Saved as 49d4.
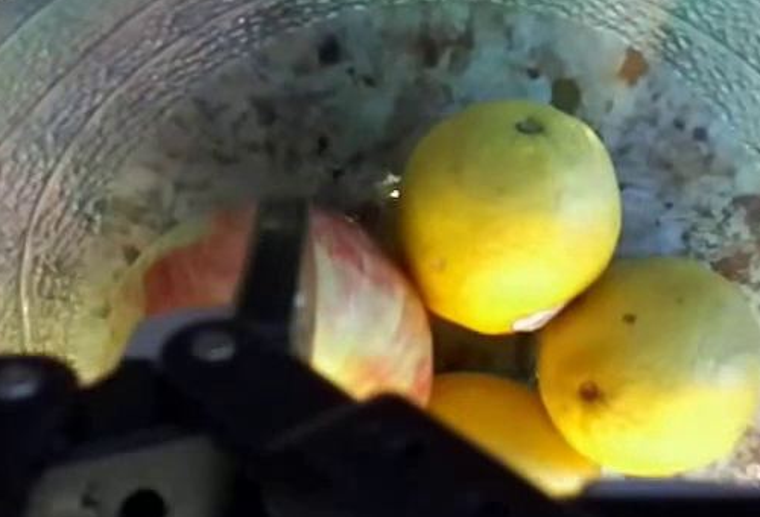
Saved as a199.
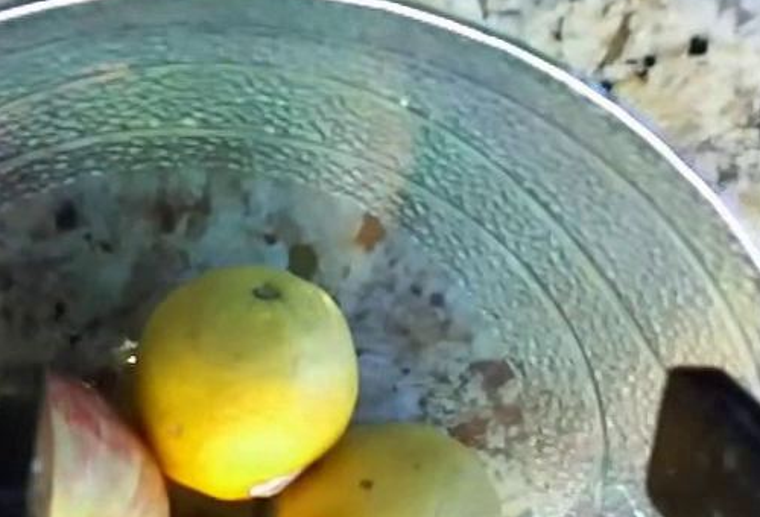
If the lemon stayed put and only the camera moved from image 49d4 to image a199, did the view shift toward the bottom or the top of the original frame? The top.
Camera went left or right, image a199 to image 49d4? Left.
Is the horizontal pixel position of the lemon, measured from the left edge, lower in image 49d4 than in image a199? No.
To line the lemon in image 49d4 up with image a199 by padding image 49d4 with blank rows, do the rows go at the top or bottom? Top.
